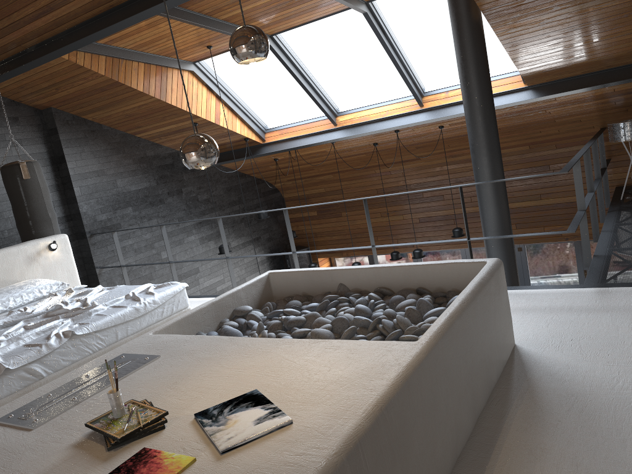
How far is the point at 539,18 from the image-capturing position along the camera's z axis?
4.96m

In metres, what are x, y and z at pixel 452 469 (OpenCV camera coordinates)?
(0.60, 1.02, 2.38)

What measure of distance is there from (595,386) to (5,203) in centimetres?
660

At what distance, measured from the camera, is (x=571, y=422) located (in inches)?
100

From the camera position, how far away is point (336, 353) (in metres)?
2.42

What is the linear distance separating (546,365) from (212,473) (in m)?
2.21

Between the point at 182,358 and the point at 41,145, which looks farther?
the point at 41,145

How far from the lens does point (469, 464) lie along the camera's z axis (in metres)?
2.40

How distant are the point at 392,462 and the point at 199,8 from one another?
16.2 ft

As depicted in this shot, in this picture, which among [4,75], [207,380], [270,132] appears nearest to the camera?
[207,380]

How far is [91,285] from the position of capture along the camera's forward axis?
7.57 m

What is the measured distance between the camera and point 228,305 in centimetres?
390

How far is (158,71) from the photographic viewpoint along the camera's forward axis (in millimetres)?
6850

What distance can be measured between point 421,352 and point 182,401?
1.00 meters

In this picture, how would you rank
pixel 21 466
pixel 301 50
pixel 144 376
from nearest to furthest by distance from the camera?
pixel 21 466 → pixel 144 376 → pixel 301 50

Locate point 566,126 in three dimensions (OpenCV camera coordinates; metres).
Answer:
(3.54, -1.54, 7.72)

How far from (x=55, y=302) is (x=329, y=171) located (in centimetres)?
623

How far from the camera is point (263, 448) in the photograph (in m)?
1.75

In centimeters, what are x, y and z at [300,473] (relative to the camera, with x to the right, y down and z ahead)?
(-5, 68, 158)

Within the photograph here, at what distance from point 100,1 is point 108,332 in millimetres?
2903

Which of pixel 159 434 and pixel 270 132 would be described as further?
pixel 270 132

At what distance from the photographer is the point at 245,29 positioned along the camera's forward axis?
6.28 feet

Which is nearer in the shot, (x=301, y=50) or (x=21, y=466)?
(x=21, y=466)
